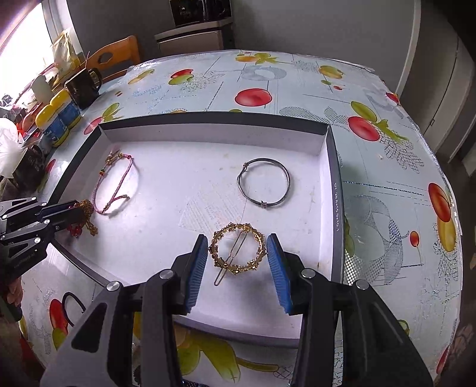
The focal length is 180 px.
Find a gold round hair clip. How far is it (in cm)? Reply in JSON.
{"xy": [225, 265], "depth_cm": 12.3}
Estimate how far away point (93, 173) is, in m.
0.20
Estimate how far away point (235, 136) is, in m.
0.18
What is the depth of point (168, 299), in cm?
6.1
